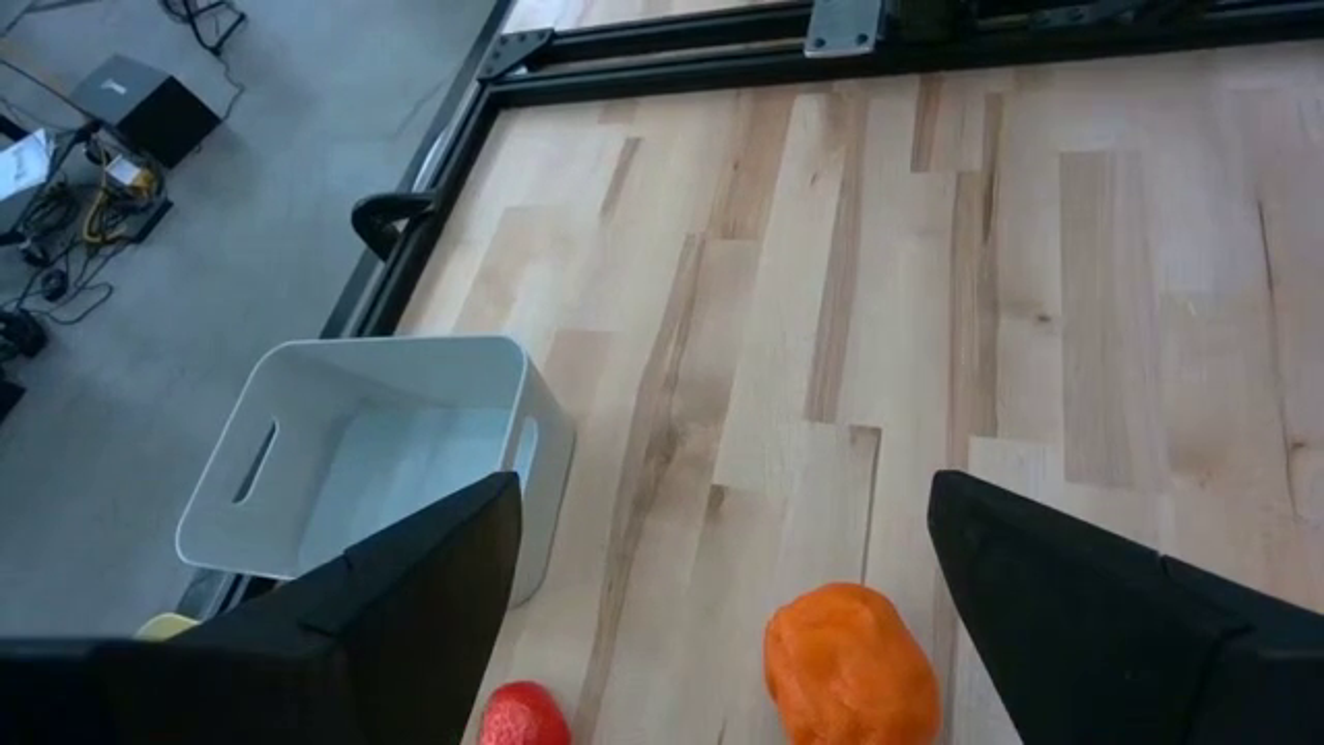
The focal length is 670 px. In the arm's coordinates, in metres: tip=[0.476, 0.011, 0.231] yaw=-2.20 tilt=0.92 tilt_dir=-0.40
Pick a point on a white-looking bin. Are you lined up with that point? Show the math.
White-looking bin: at (375, 423)
Where the gripper would land if lowered vertically: (830, 659)
Error right in the image ≈ -0.295 m
Error up in the image ≈ 0.174 m
Image right, in the arm's axes = (cos(yaw), sin(yaw)) = (cos(-2.20), sin(-2.20)) = (-0.589, -0.808)
Image up, in the arm's axes = (-sin(yaw), cos(yaw)) = (0.808, -0.589)
Move = error right × image right + error up × image up = -0.295 × (-0.589, -0.808) + 0.174 × (0.808, -0.589) = (0.314, 0.136) m
Goal = tip + move = (0.476, 0.011) + (0.314, 0.136) = (0.790, 0.147) m
Distance to move = √(0.314² + 0.136²) = 0.342 m
Lined up (within 0.02 m)? 0.342 ≥ 0.02, so no
